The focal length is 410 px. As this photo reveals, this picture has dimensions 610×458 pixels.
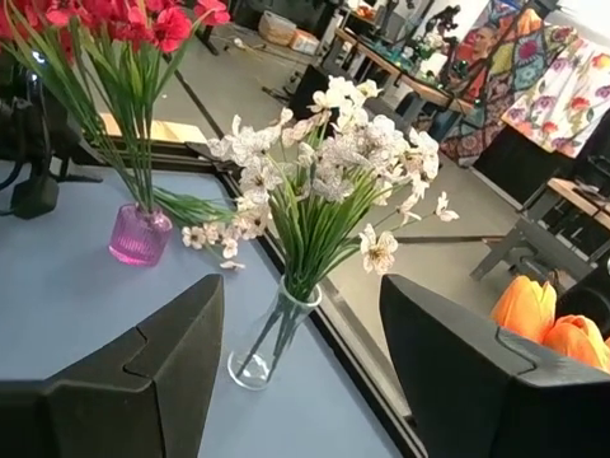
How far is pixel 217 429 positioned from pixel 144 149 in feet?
1.031

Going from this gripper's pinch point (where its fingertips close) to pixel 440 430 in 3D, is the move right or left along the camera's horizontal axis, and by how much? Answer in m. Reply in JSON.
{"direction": "right", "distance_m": 0.024}

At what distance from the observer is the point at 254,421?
0.442m

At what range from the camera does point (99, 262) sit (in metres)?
0.506

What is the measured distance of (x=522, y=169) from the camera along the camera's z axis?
15.111ft

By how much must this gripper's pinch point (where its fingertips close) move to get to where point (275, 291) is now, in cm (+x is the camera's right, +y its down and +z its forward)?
(-4.8, 7.6, 50.7)

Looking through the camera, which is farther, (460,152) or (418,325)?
(460,152)

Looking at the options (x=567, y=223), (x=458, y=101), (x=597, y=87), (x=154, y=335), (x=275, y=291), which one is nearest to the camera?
(x=154, y=335)

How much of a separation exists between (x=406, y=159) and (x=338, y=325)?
351 mm

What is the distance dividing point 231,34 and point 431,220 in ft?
10.517

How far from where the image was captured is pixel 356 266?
2.449 metres

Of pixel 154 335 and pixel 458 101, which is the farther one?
pixel 458 101

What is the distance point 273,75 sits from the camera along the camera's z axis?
437.5 centimetres

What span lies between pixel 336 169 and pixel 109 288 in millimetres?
333

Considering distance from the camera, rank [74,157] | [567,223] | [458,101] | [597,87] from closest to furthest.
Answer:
[74,157], [567,223], [458,101], [597,87]

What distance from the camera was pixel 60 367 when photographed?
0.385 m

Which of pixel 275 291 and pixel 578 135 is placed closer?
pixel 275 291

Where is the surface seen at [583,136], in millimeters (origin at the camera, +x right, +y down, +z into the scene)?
(2584, -858, 3993)

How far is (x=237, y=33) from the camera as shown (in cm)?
489.7

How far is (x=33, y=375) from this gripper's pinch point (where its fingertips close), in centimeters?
38.2

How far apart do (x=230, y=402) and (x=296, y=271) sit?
0.179 metres

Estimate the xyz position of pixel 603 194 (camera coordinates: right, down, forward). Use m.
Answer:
(1.811, -0.214, 2.631)

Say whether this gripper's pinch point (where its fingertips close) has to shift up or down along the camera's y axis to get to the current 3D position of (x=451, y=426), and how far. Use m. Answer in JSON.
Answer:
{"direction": "down", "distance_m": 0.019}

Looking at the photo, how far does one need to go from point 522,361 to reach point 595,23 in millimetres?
4938

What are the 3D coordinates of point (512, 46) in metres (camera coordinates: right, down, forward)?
(1.950, -1.720, 3.990)

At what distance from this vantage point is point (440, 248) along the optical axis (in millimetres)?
3090

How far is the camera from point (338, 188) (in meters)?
0.305
